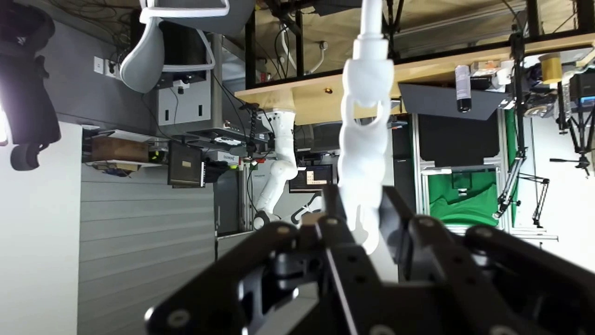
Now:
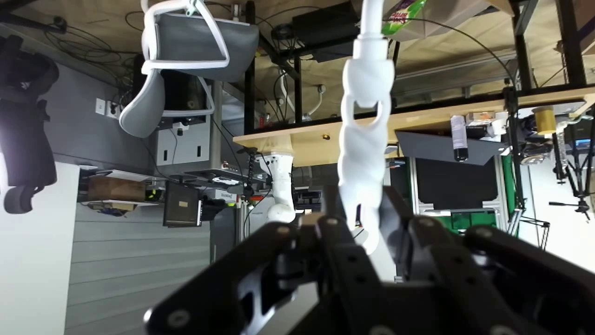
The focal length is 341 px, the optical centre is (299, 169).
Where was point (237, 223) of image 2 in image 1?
[240, 185]
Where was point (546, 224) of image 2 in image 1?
[546, 180]
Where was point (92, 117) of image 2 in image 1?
[91, 76]
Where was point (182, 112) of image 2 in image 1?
[182, 67]
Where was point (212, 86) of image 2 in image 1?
[211, 42]
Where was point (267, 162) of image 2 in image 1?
[270, 118]
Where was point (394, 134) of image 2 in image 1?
[397, 88]
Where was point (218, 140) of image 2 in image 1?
[219, 98]
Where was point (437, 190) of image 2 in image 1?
[439, 147]
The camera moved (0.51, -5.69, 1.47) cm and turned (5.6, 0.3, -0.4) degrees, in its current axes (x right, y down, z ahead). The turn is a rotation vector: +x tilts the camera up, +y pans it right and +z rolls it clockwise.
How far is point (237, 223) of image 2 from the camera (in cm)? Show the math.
Match in image 1: (240, 185)
Lens distortion: small
Without the rotation = (240, 185) rotated by (-5.6, -0.3, 0.4) degrees = (237, 218)
Parallax in y = 218 - 223 = -5 px, too small to triangulate
Depth ~ 452.0 cm
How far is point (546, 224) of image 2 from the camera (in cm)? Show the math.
Match in image 1: (546, 180)
Lens distortion: small
Without the rotation = (546, 180) rotated by (-5.6, -0.3, 0.4) degrees = (545, 215)
Parallax in y = 215 - 224 = -9 px, too small to triangulate
Depth ~ 252.5 cm
